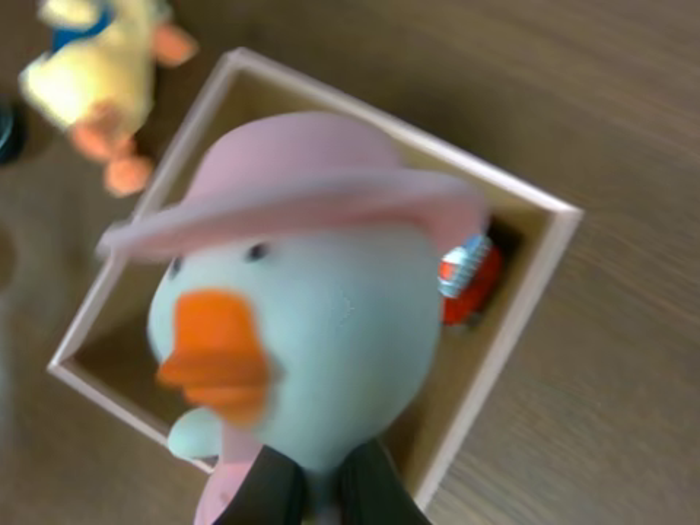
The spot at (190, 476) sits 0.312 metres from the camera.
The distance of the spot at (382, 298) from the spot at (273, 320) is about 0.018 metres.
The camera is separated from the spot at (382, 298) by 0.077 metres.
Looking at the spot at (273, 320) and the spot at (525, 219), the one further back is the spot at (525, 219).
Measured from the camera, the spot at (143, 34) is 0.322 metres away.
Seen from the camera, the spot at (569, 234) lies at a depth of 0.323 metres.
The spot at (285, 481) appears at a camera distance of 0.064 metres.
